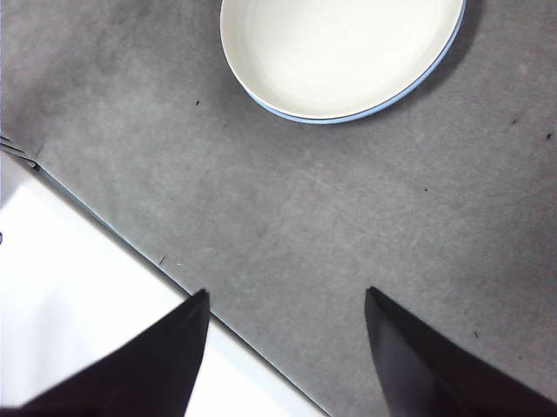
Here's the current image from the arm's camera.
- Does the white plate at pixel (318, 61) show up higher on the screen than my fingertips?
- Yes.
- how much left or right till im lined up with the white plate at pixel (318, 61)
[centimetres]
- Right by 2.8 cm.
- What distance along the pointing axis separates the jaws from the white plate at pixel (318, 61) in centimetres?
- ~26.6 cm.
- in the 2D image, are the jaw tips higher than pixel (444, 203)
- No.
